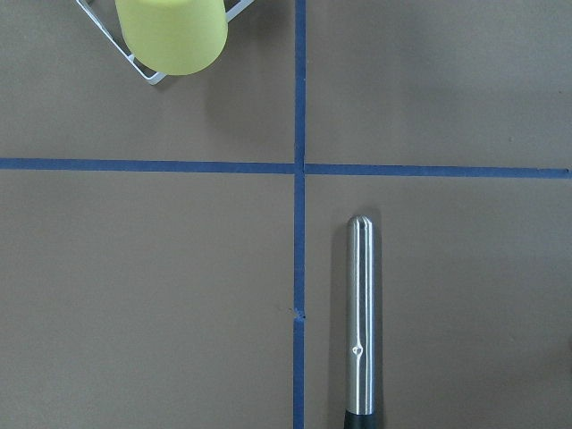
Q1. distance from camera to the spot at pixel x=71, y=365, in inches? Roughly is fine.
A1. 14 inches.

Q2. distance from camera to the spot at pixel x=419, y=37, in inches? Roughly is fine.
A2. 16 inches.

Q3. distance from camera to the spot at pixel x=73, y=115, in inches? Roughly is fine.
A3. 15 inches.

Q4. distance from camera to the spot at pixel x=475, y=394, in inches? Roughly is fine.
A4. 15 inches.

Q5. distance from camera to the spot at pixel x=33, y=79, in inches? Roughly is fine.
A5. 15 inches.

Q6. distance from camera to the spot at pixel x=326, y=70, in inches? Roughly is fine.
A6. 15 inches.

